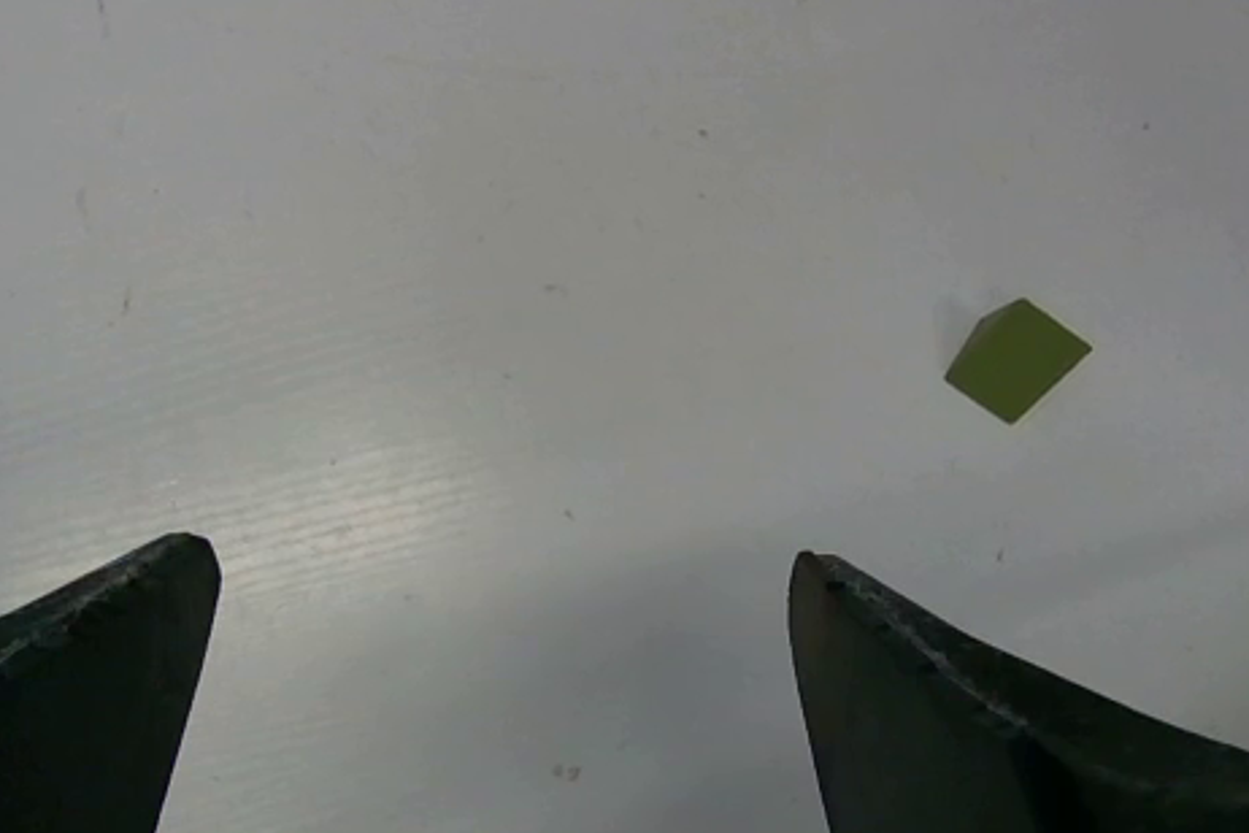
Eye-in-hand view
Ignore everything else; how wide is the small olive green block? Round it.
Answer:
3 cm
distance camera the small olive green block
Round it.
Answer:
35 cm
